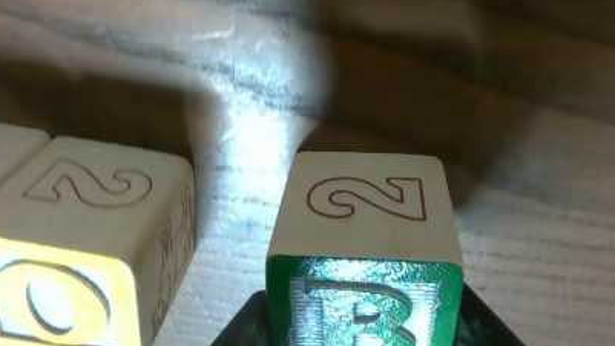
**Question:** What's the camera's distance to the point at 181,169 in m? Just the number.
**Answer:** 0.103

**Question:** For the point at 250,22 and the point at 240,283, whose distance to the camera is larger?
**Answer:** point at 240,283

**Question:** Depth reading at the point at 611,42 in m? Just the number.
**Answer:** 0.080

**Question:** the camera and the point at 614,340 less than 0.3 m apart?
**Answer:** yes

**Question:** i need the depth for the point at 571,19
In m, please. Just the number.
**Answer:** 0.079

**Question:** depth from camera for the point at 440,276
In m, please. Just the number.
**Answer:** 0.079

